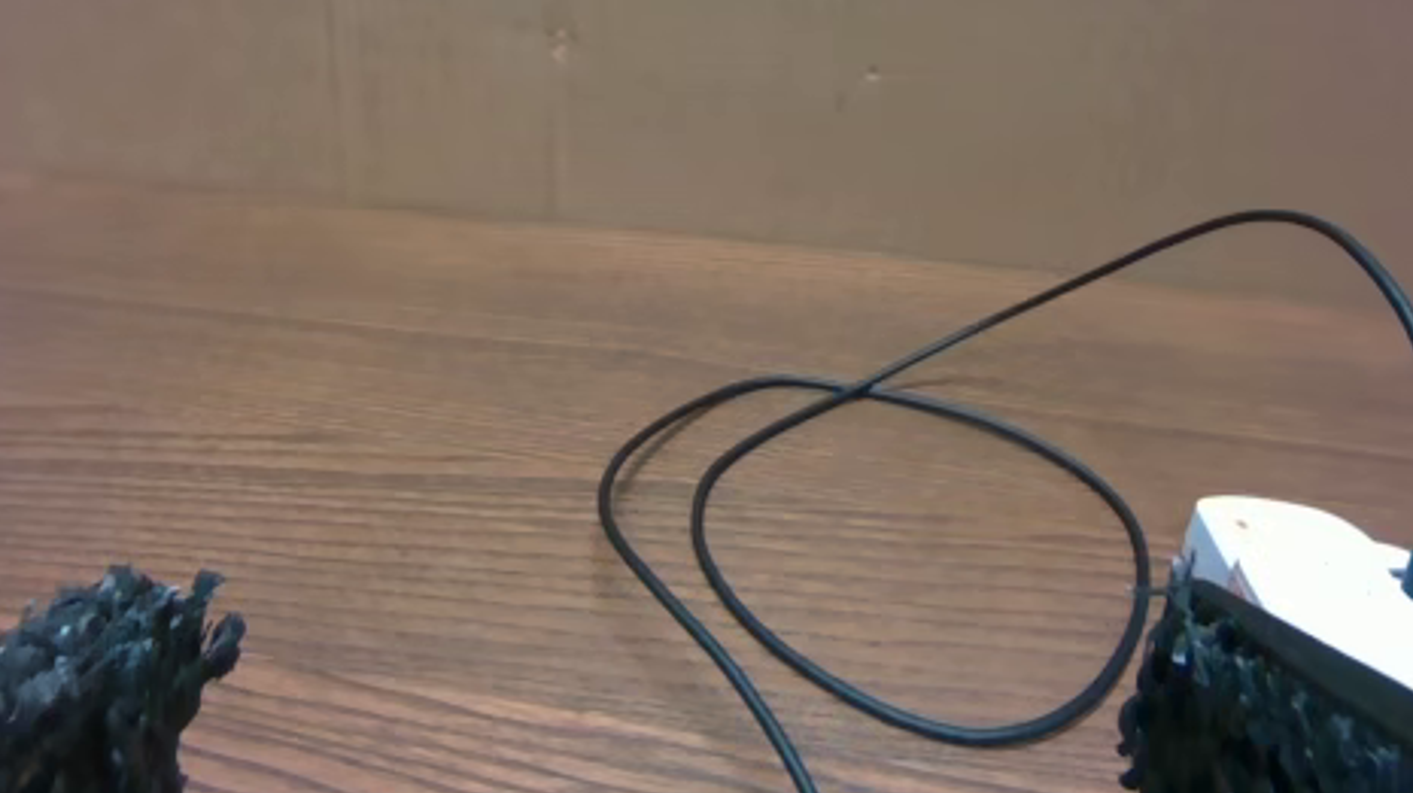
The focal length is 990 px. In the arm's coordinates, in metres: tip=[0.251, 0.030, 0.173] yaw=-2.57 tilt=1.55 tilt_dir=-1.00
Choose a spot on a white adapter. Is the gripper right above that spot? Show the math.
White adapter: at (1271, 548)
Where the gripper would land: below the image
Gap right in the image: about 0.194 m
Gap up in the image: about 0.172 m
Image right, in the arm's axes = (cos(yaw), sin(yaw)) = (cos(-2.57), sin(-2.57)) = (-0.841, -0.541)
Image up, in the arm's axes = (-sin(yaw), cos(yaw)) = (0.541, -0.841)
Move = gap right * image right + gap up * image up = 0.194 * (-0.841, -0.541) + 0.172 * (0.541, -0.841) = (-0.070, -0.250) m
New position = tip + move = (0.251, 0.030) + (-0.070, -0.250) = (0.181, -0.220) m
Length of the move = sqrt((-0.070)^2 + (-0.250)^2) = 0.260 m
Lined up (within 0.02 m)? 0.260 >= 0.02, so no
